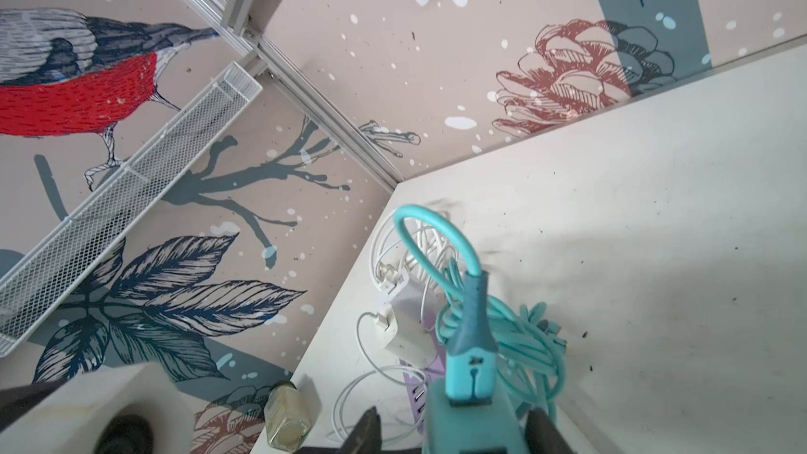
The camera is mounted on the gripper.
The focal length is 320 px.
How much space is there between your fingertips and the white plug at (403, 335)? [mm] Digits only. 226
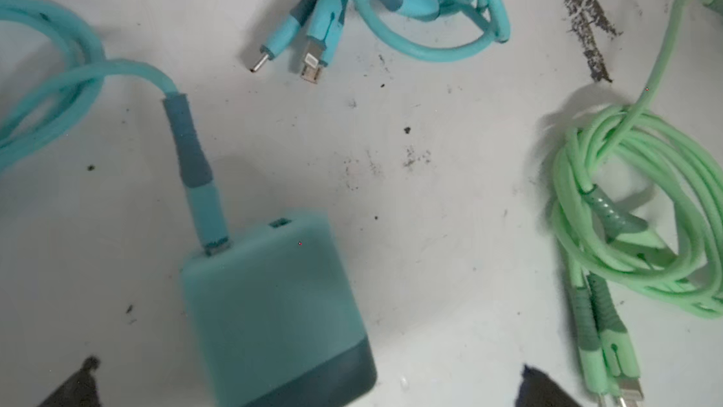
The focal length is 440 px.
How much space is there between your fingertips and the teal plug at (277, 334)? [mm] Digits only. 14
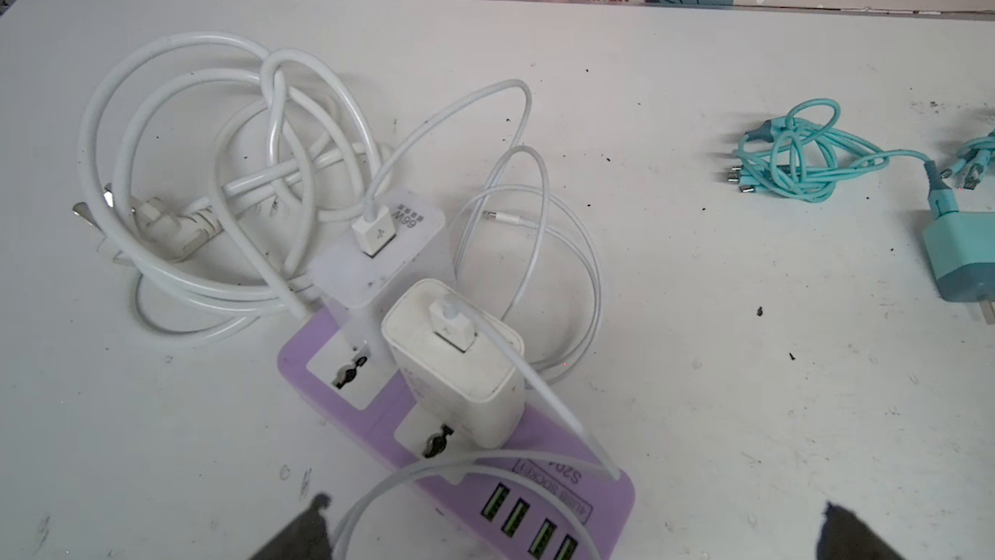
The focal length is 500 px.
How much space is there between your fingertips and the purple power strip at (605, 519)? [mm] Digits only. 106
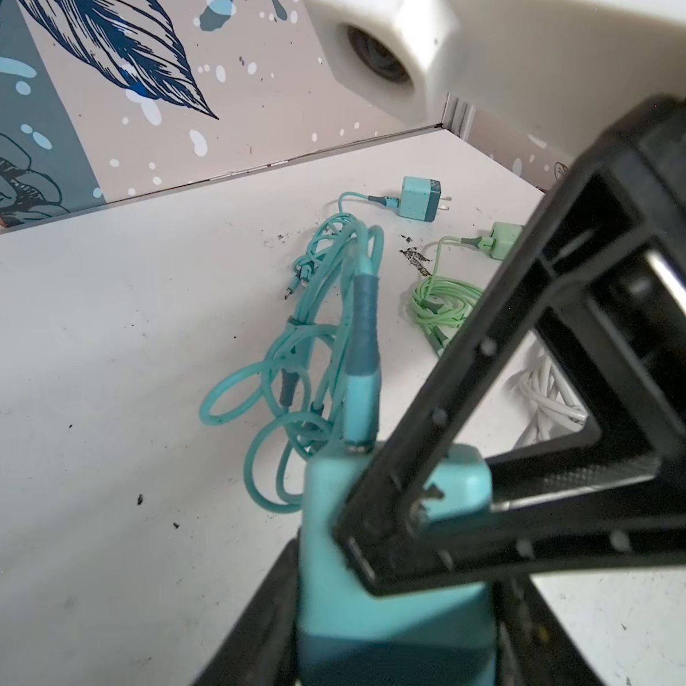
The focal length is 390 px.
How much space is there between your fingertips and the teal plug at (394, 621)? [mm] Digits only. 19
